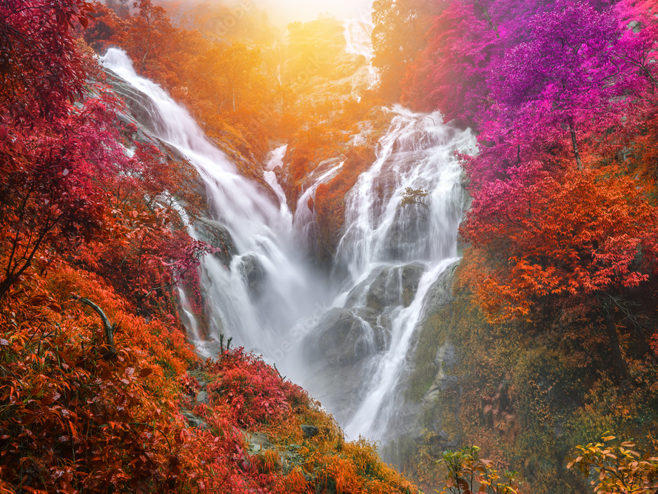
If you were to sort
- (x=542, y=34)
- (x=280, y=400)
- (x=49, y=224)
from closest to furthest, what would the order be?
(x=49, y=224) → (x=280, y=400) → (x=542, y=34)

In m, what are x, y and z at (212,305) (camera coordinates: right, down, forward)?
(-4.51, 2.26, 13.16)

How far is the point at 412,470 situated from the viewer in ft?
30.8

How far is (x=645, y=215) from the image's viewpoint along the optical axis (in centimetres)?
672

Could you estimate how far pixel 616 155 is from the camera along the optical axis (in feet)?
30.4

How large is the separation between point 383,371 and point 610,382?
656cm

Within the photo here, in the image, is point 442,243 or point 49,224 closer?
point 49,224

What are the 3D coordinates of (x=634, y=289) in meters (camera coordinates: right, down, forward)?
(6.86, 0.95, 7.80)

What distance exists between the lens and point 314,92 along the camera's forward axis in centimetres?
4235

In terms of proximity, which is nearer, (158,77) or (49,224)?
(49,224)

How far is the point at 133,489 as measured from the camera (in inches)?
103

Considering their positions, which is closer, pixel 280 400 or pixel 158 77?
pixel 280 400

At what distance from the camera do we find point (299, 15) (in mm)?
68925

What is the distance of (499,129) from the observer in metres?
10.4

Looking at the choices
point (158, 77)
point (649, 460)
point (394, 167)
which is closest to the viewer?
point (649, 460)

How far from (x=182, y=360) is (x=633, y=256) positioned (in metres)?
9.25

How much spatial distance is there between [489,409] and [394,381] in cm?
328

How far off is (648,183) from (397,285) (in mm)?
8651

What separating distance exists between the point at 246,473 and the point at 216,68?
3542cm

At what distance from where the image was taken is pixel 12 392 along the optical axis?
2.31 meters

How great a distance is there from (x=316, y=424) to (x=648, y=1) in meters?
18.3

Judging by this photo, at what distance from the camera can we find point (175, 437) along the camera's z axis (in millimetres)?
3185

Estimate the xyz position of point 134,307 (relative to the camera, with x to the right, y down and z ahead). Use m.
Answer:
(-4.38, 1.36, 7.65)
